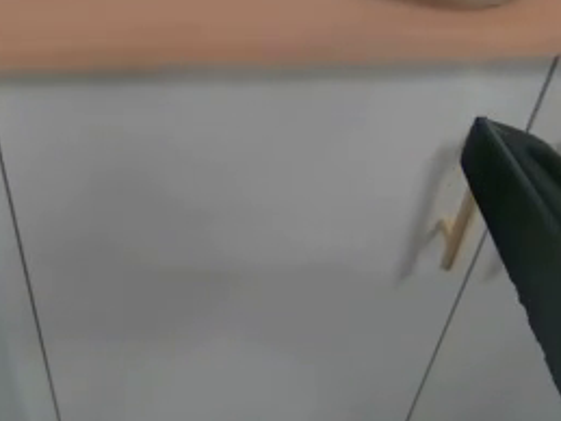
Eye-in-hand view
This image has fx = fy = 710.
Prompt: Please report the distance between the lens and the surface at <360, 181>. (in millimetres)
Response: I'd say 564 millimetres.

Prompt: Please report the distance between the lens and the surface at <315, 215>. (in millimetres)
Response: I'd say 585 millimetres.

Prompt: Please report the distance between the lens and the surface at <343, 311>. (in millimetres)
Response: I'd say 695 millimetres.

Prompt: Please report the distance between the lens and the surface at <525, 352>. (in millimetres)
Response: I'd say 804 millimetres.

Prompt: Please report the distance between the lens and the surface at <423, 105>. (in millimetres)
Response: I'd say 517 millimetres.

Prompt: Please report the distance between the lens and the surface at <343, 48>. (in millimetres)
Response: I'd say 449 millimetres.

